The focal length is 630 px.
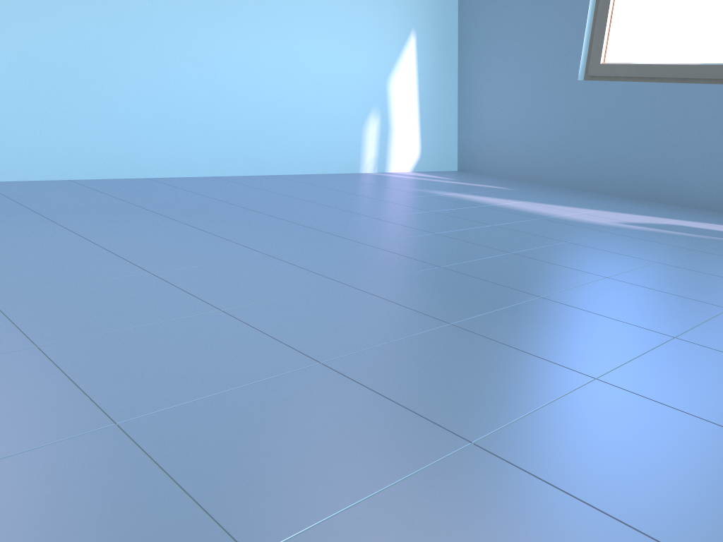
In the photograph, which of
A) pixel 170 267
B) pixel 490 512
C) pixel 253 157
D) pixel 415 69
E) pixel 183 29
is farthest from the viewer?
pixel 415 69

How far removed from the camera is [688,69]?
3.71 meters

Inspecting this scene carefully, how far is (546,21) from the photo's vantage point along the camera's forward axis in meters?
4.26

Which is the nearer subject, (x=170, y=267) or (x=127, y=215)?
(x=170, y=267)

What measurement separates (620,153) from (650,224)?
1116 millimetres

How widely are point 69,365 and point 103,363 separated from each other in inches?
2.2

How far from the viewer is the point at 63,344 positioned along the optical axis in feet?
3.86

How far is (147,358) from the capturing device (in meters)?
1.14

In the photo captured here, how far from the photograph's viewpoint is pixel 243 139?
3678 mm

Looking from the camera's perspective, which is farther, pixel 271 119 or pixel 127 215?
pixel 271 119

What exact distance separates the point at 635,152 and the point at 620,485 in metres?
3.53

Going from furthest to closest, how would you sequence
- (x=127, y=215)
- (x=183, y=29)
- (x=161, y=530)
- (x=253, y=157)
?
1. (x=253, y=157)
2. (x=183, y=29)
3. (x=127, y=215)
4. (x=161, y=530)

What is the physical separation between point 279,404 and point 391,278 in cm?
82

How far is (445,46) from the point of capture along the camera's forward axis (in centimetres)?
471

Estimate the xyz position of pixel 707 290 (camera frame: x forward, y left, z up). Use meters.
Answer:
(1.90, -1.05, -0.06)

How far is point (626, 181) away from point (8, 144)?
351 cm

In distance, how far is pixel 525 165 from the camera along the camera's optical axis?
452 centimetres

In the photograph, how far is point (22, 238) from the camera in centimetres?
192

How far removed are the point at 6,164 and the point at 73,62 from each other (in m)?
0.58

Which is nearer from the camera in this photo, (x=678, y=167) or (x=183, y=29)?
(x=183, y=29)

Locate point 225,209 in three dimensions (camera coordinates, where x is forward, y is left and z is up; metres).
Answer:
(2.62, 0.57, 0.26)

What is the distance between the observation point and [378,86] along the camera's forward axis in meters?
4.28

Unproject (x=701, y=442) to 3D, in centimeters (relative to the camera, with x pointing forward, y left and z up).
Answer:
(98, -53, -27)
